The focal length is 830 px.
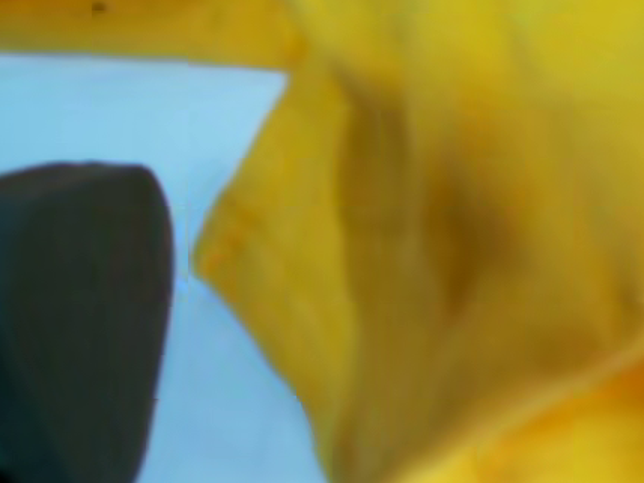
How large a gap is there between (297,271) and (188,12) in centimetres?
6.8

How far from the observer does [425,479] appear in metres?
0.144

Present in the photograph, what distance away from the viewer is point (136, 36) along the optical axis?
0.211 m

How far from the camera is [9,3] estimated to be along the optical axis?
248 mm

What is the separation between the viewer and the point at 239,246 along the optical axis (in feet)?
0.598

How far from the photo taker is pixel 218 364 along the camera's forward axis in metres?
0.193

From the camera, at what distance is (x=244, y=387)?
7.36 inches

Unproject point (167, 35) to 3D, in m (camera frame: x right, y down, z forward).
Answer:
(-0.034, -0.048, 0.203)

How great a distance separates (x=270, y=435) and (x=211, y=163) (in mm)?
62

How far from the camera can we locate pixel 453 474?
143 millimetres

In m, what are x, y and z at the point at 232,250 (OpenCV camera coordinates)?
(-0.018, 0.002, 0.184)

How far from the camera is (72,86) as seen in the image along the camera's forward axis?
0.757 ft

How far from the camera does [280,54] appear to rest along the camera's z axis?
177 millimetres

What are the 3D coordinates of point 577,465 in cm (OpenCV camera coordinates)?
(4.2, 3.7, 13.0)
